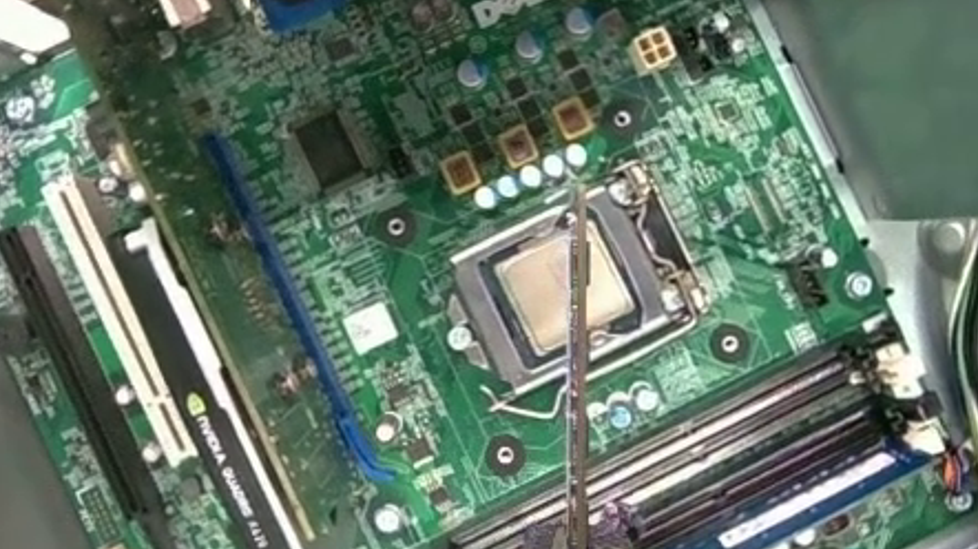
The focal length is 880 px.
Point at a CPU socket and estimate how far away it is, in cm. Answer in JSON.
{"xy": [647, 299], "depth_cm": 26.0}
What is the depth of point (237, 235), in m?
0.233
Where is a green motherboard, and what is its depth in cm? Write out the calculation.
Pixel: (352, 171)
Endpoints: (17, 378), (761, 37)
Apparent size = sqrt((761 - 17)^2 + (378 - 37)^2) = 818 px
Actual size ≈ 24.4 cm
Depth = focal length * actual size / apparent size = 880 * 24.4 / 818 = 26.2 cm
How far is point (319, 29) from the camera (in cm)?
26.3
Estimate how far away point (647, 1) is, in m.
0.268
